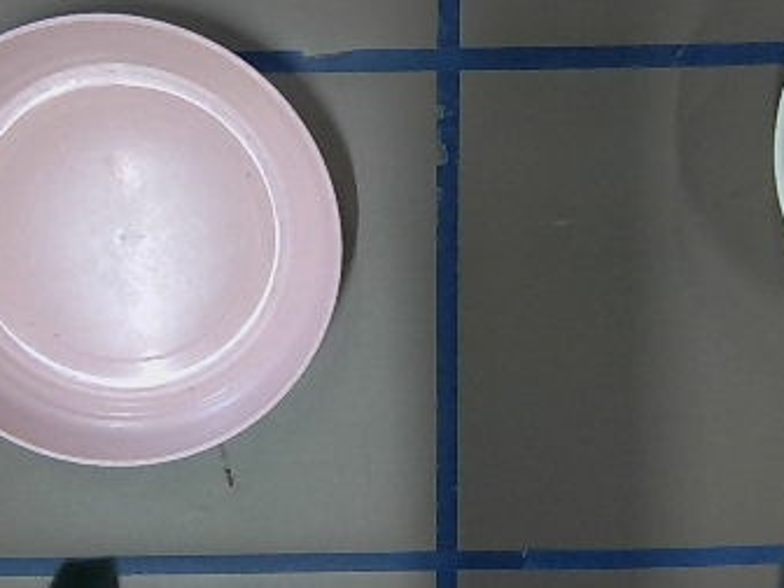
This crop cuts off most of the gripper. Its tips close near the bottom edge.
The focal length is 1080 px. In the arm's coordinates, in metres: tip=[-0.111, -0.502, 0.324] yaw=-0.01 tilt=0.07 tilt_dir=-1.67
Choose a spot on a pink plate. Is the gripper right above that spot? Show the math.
Pink plate: at (108, 239)
Going straight down, the gripper lands at: (391, 186)
Error right in the picture: about -0.130 m
Error up in the picture: about -0.023 m
Picture right, in the arm's axes = (cos(yaw), sin(yaw)) = (cos(-0.01), sin(-0.01)) = (1.000, -0.010)
Picture up, in the arm's axes = (-sin(yaw), cos(yaw)) = (0.010, 1.000)
Move = error right * picture right + error up * picture up = -0.130 * (1.000, -0.010) + (-0.023) * (0.010, 1.000) = (-0.130, -0.022) m
New position = tip + move = (-0.111, -0.502) + (-0.130, -0.022) = (-0.241, -0.524) m
Length of the move = sqrt((-0.130)^2 + (-0.022)^2) = 0.132 m
Lined up (within 0.02 m)? 0.132 >= 0.02, so no
